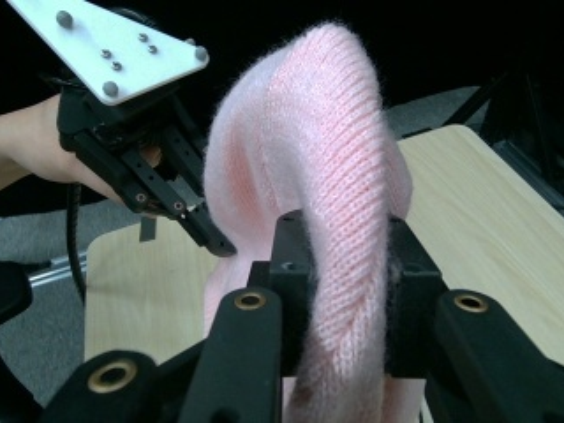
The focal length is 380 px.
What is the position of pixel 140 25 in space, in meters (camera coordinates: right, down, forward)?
(-0.068, -0.089, 0.186)

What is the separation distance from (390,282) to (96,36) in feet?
0.564

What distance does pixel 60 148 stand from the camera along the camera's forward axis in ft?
0.804

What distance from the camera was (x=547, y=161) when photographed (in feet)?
4.560

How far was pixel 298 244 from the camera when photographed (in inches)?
3.51

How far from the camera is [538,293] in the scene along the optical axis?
0.415 m

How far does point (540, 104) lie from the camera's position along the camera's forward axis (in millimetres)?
1371

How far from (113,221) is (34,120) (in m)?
1.276

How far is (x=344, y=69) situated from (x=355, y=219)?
3.2 cm

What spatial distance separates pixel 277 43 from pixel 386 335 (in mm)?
1197

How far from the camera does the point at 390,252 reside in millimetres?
84

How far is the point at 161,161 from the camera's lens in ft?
0.884

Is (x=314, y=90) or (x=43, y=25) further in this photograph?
(x=43, y=25)

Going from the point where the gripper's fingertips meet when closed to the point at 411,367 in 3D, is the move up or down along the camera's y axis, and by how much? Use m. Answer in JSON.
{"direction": "down", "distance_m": 0.027}

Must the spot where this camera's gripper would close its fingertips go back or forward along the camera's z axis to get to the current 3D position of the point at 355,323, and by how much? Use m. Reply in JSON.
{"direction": "back", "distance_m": 0.037}

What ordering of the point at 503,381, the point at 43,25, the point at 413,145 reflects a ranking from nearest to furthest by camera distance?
the point at 503,381 → the point at 43,25 → the point at 413,145

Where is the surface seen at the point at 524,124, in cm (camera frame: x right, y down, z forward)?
(98.1, -35.3, 149.8)

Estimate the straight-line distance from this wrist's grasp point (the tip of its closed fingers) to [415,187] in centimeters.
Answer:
46.0

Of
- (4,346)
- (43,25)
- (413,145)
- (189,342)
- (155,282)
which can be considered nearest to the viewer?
(43,25)

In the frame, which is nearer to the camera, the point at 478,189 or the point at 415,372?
the point at 415,372

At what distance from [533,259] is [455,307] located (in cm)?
46.1

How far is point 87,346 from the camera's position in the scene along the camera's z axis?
44.0 centimetres

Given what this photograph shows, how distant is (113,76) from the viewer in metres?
0.176

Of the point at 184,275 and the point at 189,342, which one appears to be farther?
the point at 184,275

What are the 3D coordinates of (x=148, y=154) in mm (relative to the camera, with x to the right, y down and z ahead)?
(-86, -37, 253)

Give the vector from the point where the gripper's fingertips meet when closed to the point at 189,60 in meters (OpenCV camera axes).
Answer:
(-0.060, -0.082, 0.083)
